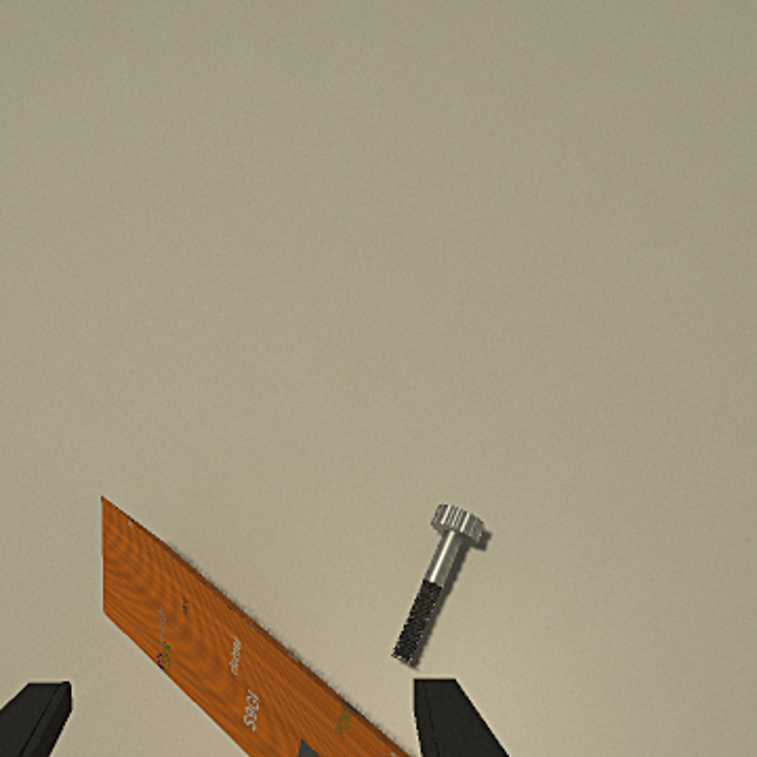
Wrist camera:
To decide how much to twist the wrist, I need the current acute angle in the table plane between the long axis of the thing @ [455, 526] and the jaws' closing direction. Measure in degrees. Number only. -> 63
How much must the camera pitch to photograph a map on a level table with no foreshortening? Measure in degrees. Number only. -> 31
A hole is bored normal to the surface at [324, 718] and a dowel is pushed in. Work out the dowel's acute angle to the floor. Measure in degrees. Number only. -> 34
